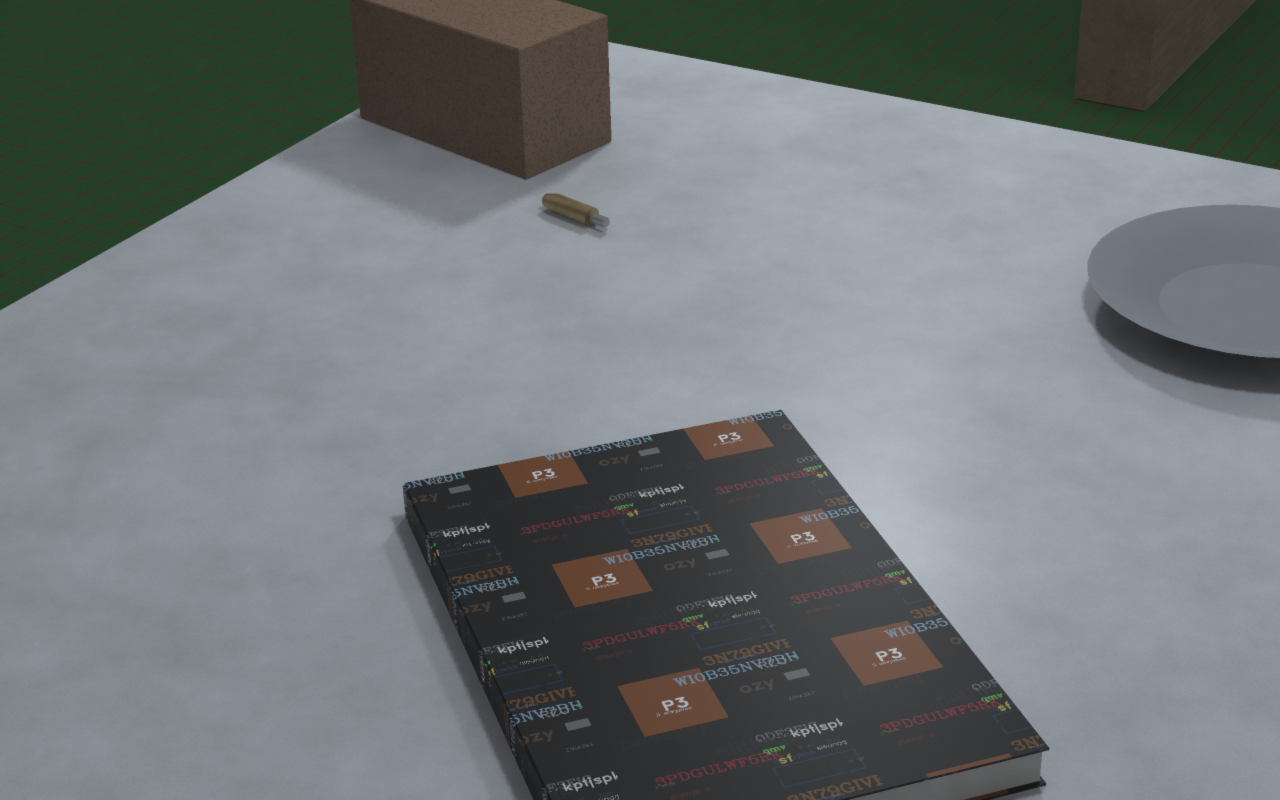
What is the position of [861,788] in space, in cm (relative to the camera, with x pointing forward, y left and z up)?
(73.1, -7.4, -12.9)

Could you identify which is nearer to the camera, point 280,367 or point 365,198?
point 280,367

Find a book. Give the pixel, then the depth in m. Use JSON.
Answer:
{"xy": [710, 628], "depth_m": 0.811}

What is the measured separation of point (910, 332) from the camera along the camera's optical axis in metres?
1.041

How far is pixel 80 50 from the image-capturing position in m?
3.430

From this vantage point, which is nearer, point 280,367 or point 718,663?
point 718,663

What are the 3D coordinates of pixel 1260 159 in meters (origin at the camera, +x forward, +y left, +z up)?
(2.955, -0.835, 0.324)

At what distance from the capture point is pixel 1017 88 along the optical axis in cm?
319.5

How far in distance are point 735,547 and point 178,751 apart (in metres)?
0.225

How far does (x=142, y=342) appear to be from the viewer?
1053 mm

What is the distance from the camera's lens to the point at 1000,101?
3.154 meters

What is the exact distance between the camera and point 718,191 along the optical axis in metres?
1.186

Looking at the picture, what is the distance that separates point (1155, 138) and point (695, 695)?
2.398 meters

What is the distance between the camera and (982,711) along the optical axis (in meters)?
0.765

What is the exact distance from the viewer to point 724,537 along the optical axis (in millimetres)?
864

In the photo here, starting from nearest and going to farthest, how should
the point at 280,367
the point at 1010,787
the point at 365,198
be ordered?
1. the point at 1010,787
2. the point at 280,367
3. the point at 365,198

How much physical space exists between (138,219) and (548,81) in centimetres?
179.7

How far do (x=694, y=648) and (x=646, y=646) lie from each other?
18 mm

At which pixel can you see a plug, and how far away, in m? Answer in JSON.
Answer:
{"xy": [574, 210], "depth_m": 1.150}
